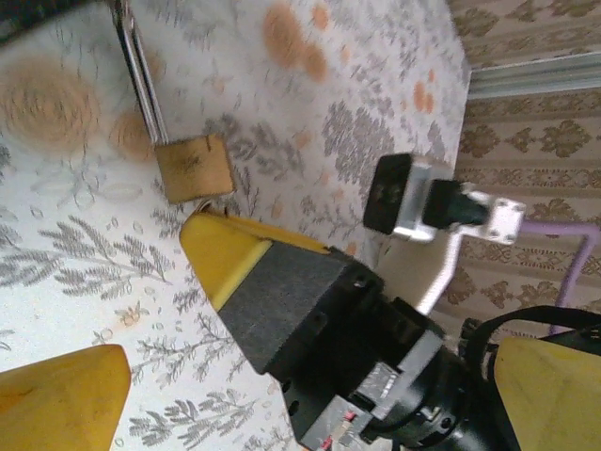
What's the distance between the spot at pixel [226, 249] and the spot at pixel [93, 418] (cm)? Approximately 7.6 centimeters.
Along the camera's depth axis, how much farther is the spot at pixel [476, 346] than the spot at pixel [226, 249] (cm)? Close to 4.4 centimeters.
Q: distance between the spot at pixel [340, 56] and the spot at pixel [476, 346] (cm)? Close to 27.0 centimeters.
